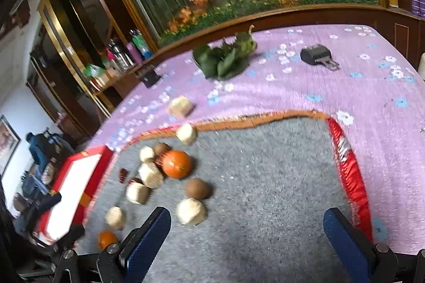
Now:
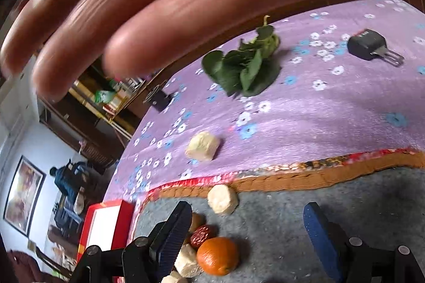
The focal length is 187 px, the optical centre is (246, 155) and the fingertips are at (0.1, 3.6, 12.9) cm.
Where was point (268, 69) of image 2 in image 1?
[239, 64]
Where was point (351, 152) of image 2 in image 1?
[274, 111]
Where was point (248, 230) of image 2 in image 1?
[199, 153]
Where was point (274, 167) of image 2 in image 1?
[223, 118]
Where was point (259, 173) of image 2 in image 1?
[213, 121]
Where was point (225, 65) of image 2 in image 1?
[208, 57]
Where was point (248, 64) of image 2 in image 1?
[225, 58]
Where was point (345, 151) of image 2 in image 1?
[271, 111]
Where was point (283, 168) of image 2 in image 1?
[229, 118]
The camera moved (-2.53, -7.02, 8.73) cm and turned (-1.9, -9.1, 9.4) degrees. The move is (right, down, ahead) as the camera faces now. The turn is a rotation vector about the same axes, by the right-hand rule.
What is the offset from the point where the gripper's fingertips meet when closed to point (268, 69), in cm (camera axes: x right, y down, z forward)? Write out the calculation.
In image 1: (239, 64)
Lens distortion: too large to triangulate
Depth ≈ 26.6 cm
Right of the camera ≈ 3.5 cm
Down from the camera ≈ -13.5 cm
Offset = (right, down, depth) − fingertips = (3.5, -13.5, 26.6) − (0.1, 3.6, 12.9) = (3.4, -17.1, 13.7) cm
If I closed now, would that point be between the fingertips? no
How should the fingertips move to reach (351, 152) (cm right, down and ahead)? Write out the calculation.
In image 1: (274, 111)
Lens distortion: large, but it has little effect on this depth
With the camera's turn undone = (274, 111) rotated by (1.9, 9.1, -9.4) degrees = (297, 96)
Parallax in y = 96 − 152 = -56 px
Pixels from centre = 96 − 155 = -59 px
Depth = (focal length × move down − pixels from centre × move ahead) / parallax = (187 × (-7.02) − (-59) × 8.73) / (-56) = (-1312.74 − (-515.07)) / (-56) = -797.67 / (-56) = 14.2 cm
Right of the camera ≈ 9.1 cm
Down from the camera ≈ -0.2 cm
Offset = (right, down, depth) − fingertips = (9.1, -0.2, 14.2) − (0.1, 3.6, 12.9) = (9.0, -3.8, 1.3) cm
If I closed now, would that point be between the fingertips? no
